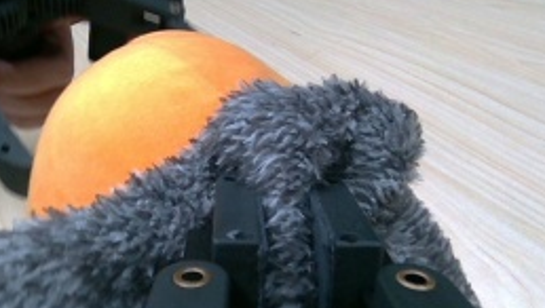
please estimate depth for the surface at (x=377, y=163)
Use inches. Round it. 4
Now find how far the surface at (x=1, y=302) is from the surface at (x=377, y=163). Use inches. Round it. 3
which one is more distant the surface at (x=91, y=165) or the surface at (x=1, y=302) surface at (x=91, y=165)
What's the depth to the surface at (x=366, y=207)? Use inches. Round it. 4
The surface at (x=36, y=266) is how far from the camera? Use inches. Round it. 3
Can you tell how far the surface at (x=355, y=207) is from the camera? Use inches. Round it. 3
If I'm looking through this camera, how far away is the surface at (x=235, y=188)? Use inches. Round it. 3
